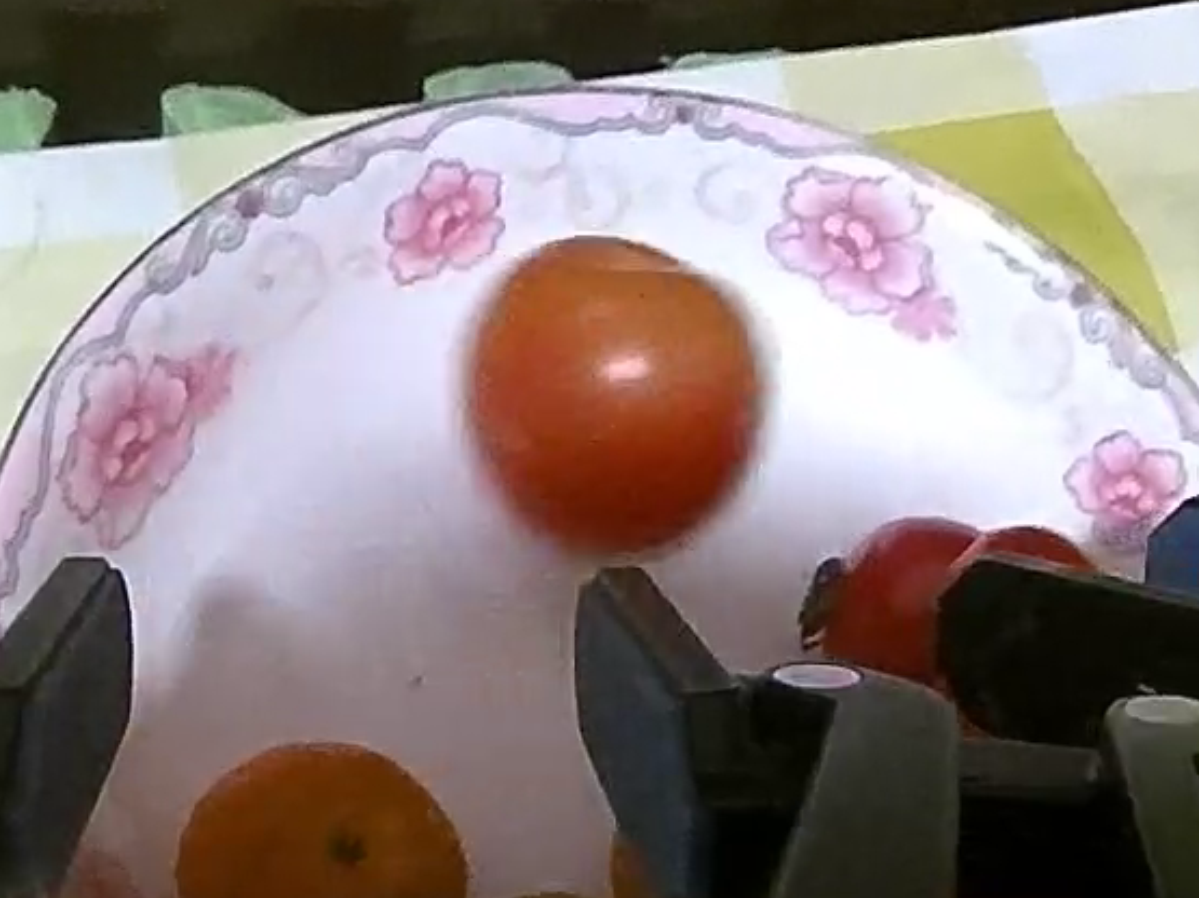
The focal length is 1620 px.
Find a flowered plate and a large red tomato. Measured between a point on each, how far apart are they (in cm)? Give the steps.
Flowered plate: at (253, 413), depth ≈ 22.2 cm
Large red tomato: at (612, 374), depth ≈ 21.9 cm
Gap in the image plane ≈ 4.9 cm
Depth gap = 22.2 - 21.9 = 0.3 cm
Straight-line distance = sqrt(gap in the image plane^2 + depth gap^2) = sqrt(4.9^2 + 0.3^2) = 4.9 cm
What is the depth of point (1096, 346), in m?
0.226
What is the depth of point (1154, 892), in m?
0.070
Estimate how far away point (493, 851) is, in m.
0.198
